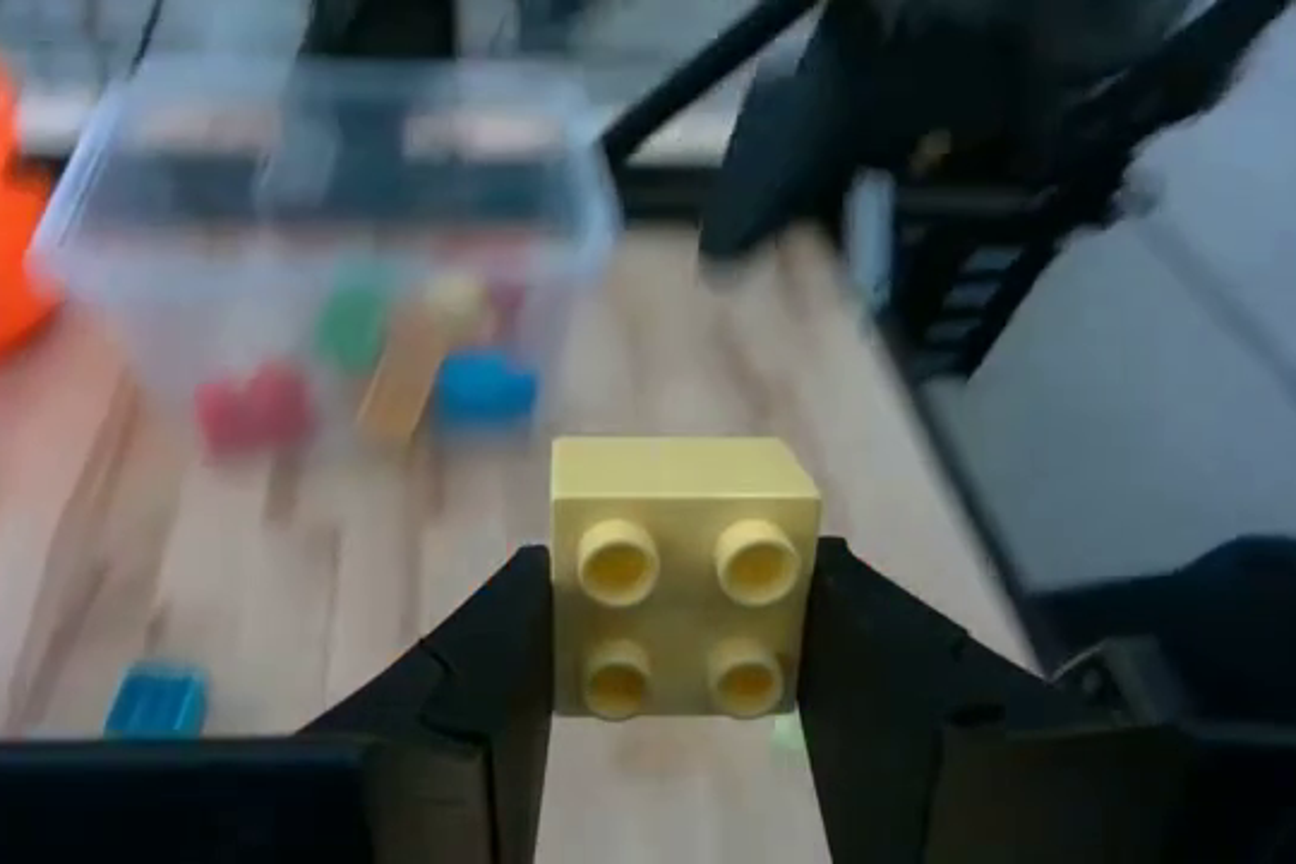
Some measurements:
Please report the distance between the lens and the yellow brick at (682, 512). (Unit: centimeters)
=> 9.2 cm or so.
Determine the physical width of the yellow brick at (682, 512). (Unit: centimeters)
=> 3.0 cm wide.
